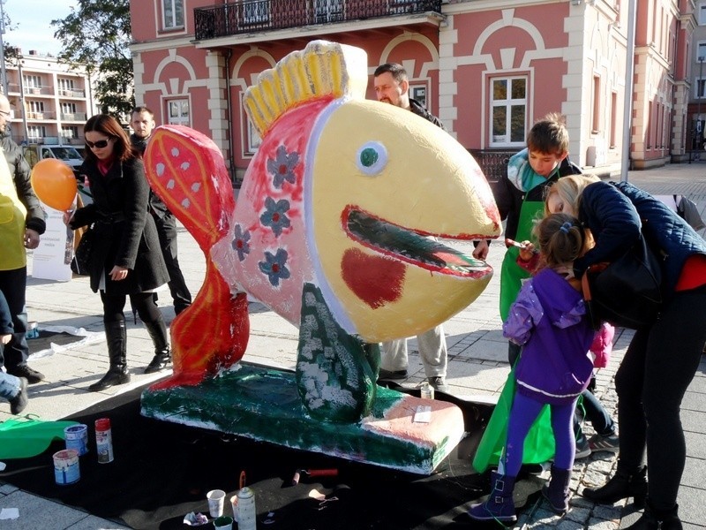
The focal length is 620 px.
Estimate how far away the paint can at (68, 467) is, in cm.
279.5
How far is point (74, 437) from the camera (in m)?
3.029
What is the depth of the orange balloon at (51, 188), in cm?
389.3
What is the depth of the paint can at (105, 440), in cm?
297.3
